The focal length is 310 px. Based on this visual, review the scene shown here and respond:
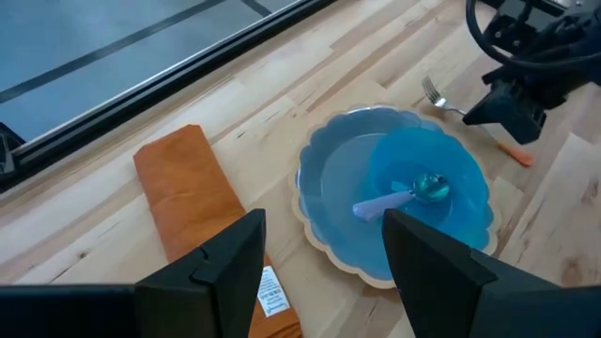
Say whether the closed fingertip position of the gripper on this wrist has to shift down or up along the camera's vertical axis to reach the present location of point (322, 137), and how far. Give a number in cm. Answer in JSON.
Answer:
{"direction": "up", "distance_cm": 6.0}

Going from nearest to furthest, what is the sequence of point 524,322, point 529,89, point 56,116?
point 524,322 → point 529,89 → point 56,116

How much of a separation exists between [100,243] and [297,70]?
31.5cm

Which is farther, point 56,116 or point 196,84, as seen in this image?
point 56,116

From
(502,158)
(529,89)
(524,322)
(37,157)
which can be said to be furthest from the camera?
(502,158)

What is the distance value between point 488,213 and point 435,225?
5.4 cm

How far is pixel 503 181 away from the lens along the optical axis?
36.3 centimetres

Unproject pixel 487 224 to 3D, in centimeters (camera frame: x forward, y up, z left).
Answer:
(30.3, -5.3, -18.6)

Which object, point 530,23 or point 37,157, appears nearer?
point 530,23

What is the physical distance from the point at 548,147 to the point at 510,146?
0.055m

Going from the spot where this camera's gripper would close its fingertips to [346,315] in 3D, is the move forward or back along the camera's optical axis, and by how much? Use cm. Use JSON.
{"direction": "forward", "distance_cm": 16.5}

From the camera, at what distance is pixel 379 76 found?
43.9 centimetres

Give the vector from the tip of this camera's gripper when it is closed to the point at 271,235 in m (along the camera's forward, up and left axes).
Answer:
(0.198, -0.044, 0.041)

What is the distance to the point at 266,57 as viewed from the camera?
1.437 feet

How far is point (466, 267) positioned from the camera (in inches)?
2.56

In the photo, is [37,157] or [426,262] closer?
[426,262]

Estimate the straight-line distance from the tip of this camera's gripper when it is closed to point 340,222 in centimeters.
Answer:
20.9

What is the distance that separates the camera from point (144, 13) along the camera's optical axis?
199.8 centimetres

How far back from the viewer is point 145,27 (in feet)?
6.324

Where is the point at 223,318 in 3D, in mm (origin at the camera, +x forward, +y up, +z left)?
(63, -31, 17)

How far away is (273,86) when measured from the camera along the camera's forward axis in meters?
0.410

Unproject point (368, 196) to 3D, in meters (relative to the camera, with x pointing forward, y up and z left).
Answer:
(0.333, -0.027, -0.072)

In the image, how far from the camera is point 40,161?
1.041ft

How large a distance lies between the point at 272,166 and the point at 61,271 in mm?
222

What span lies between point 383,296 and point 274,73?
0.311 m

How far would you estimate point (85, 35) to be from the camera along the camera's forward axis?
1.851 metres

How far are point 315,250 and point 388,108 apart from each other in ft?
0.681
